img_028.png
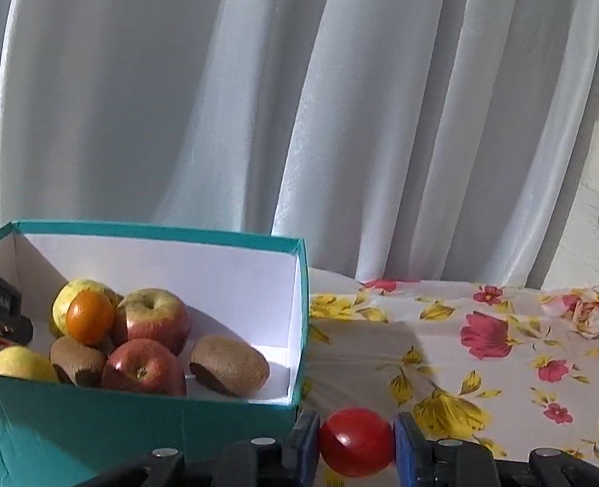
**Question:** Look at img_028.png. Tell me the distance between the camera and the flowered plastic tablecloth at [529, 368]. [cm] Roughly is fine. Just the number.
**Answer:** 41

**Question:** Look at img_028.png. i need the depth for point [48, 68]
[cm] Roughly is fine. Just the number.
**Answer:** 39

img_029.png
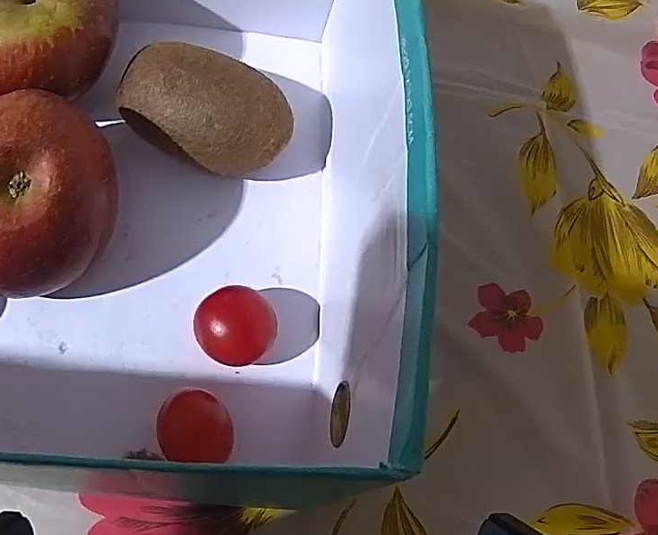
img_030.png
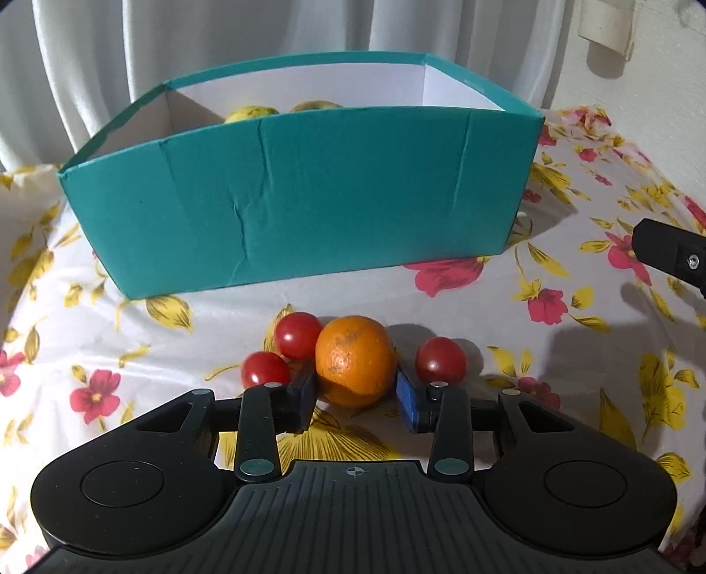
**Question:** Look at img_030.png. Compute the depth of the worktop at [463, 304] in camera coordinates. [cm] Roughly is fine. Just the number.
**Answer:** 20

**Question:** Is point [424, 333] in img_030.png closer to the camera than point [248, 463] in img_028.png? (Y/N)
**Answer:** N.

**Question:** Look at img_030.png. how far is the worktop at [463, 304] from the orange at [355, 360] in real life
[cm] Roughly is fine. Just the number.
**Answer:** 10

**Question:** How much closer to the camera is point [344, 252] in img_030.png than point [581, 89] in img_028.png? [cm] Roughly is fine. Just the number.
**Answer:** 27

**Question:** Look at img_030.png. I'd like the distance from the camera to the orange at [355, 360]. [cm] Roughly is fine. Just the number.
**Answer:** 12

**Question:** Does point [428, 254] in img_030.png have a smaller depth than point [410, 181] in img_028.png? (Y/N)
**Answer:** Y.

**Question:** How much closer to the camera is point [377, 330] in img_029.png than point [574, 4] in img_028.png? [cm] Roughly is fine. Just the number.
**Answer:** 30

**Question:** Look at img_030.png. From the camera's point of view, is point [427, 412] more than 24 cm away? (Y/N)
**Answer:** N.

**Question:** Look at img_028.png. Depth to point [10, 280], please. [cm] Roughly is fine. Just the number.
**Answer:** 37

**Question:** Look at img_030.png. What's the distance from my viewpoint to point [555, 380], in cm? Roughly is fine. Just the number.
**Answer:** 16

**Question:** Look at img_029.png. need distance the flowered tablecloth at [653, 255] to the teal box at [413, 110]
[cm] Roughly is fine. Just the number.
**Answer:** 19

